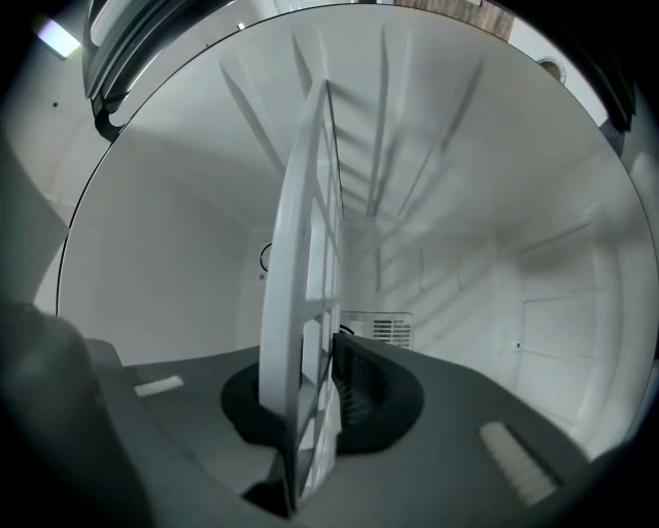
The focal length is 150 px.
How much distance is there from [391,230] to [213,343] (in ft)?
0.87

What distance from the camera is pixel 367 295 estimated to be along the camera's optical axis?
0.600 feet

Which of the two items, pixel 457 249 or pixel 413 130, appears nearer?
pixel 413 130

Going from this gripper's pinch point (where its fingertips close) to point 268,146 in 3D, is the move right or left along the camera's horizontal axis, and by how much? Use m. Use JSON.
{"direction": "left", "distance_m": 0.038}

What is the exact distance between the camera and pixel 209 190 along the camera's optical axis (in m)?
0.13

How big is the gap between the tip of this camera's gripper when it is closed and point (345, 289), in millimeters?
87

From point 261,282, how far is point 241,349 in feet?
0.33

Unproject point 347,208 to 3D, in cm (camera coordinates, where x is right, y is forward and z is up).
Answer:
(2.2, 17.6, 6.0)

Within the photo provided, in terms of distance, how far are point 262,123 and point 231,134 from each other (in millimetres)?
25

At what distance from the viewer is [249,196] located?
0.15 metres

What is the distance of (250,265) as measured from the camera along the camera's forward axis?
0.21 metres

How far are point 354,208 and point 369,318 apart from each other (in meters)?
0.13

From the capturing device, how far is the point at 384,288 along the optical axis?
0.18 meters

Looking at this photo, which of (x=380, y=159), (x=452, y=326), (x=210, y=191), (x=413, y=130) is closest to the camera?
(x=413, y=130)

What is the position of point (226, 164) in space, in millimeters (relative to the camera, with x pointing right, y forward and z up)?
(-88, 107, 82)

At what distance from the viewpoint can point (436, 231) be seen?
0.19 meters

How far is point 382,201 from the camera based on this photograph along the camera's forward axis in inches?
6.19

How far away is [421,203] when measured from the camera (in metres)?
0.15

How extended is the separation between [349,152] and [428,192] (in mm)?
91

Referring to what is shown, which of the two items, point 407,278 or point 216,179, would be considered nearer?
point 216,179

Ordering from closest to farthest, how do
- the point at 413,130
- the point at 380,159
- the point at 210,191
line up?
1. the point at 413,130
2. the point at 380,159
3. the point at 210,191

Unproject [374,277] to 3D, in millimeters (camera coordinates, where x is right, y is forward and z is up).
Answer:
(56, 186, -22)

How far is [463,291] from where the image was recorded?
0.17m

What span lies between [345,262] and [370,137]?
13.6cm

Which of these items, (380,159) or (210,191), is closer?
(380,159)

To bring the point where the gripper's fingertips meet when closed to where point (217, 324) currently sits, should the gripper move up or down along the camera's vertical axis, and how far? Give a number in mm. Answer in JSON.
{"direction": "down", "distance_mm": 26}

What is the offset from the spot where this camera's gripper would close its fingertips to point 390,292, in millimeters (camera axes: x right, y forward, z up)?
(83, 74, 14)
